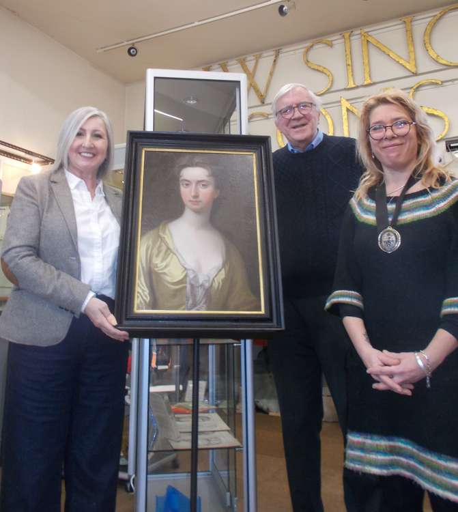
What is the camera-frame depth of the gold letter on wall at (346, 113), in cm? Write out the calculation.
Opposite edges: (345, 98), (348, 136)
Actual span parallel to the image plane ~ 36.2 cm
Apparent span = sqrt((348 - 345)**2 + (136 - 98)**2) = 38 px
Focal length ~ 420 px
Distance from the camera = focal length * actual span / apparent span = 420 * 36.2 / 38 = 400.1 cm
